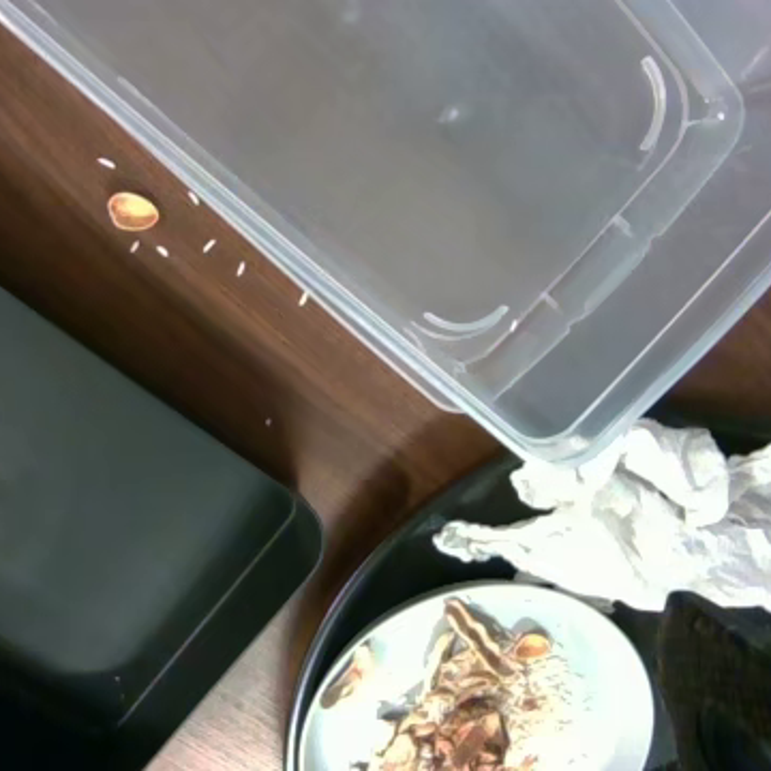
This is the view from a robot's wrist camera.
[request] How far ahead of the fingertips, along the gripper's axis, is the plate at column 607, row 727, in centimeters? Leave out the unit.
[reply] 18.5
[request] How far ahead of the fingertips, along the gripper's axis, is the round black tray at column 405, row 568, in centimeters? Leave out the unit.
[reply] 20.1
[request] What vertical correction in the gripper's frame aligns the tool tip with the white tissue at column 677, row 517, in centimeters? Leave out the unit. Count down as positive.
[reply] 12.0
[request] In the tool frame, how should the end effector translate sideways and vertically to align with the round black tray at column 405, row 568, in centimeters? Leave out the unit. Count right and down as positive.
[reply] 4.0, 16.1
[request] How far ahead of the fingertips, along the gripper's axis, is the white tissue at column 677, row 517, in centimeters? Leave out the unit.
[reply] 18.8
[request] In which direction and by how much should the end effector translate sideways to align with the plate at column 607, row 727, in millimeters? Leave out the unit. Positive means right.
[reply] 153
